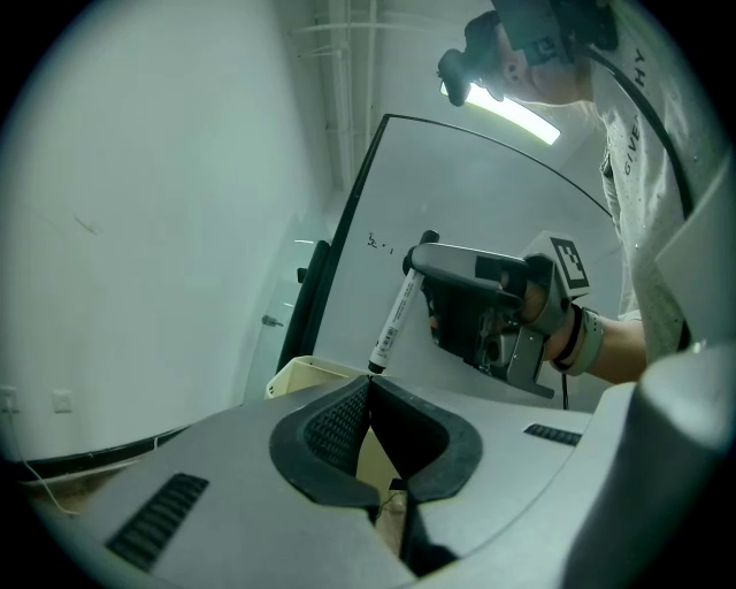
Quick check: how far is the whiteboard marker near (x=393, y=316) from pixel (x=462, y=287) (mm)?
62 millimetres
